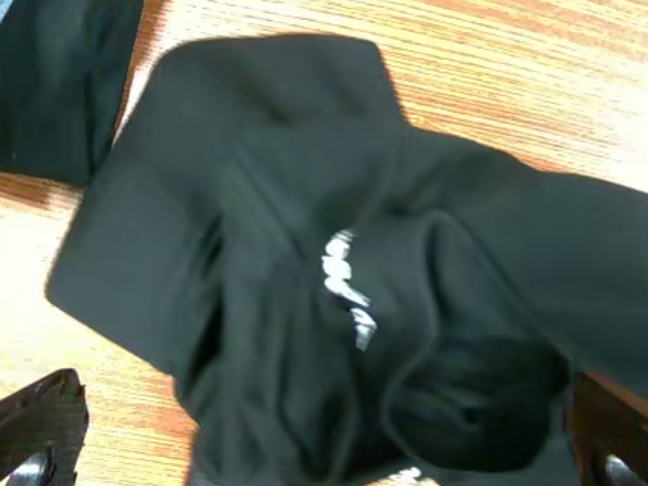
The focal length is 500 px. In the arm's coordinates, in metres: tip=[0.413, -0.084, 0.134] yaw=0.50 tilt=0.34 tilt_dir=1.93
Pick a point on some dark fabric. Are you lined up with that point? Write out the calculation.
Dark fabric: at (58, 52)
Going straight down, the gripper lands at: (313, 260)
Error right in the picture ≈ -0.097 m
Error up in the picture ≈ 0.085 m
Picture right, in the arm's axes = (cos(yaw), sin(yaw)) = (cos(0.50), sin(0.50)) = (0.878, 0.479)
Picture up, in the arm's axes = (-sin(yaw), cos(yaw)) = (-0.479, 0.878)
Move = error right × picture right + error up × picture up = -0.097 × (0.878, 0.479) + 0.085 × (-0.479, 0.878) = (-0.126, 0.028) m
Target = tip + move = (0.413, -0.084) + (-0.126, 0.028) = (0.287, -0.056) m
Length of the move = √((-0.126)² + 0.028²) = 0.129 m
Lined up (within 0.02 m)? 0.129 ≥ 0.02, so no
